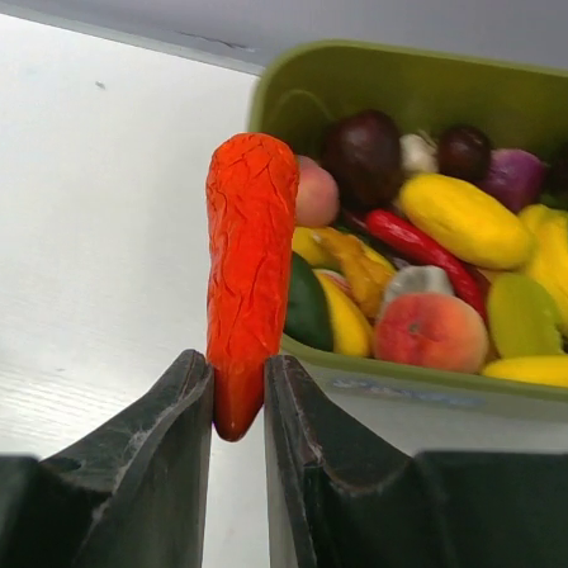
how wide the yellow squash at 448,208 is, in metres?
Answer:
Something like 0.057 m.
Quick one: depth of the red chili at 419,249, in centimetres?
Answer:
I'd estimate 48.4 cm.
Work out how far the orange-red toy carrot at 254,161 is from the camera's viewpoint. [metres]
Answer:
The orange-red toy carrot at 254,161 sits about 0.168 m away.
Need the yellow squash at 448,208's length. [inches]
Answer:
around 4.7 in
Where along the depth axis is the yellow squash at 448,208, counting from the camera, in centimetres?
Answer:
Roughly 46.6 cm from the viewpoint.
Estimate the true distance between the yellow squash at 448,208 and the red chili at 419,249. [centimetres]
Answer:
About 4.3 cm.
